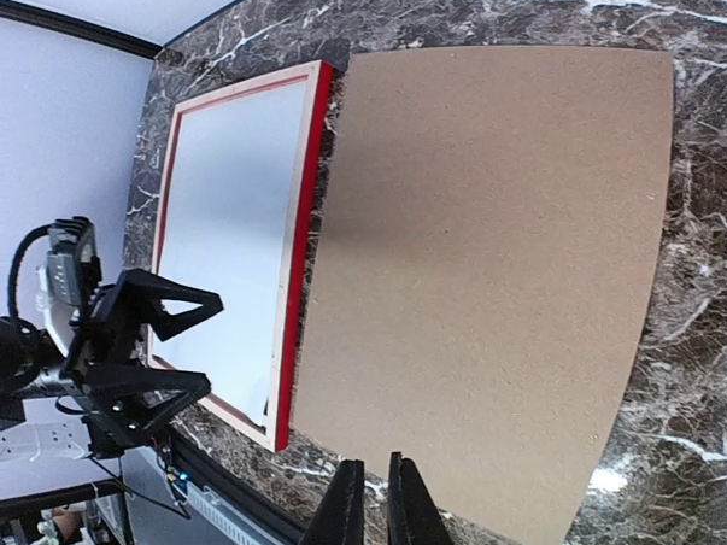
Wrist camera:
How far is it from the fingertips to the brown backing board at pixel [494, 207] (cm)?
I estimate 25.7 centimetres.
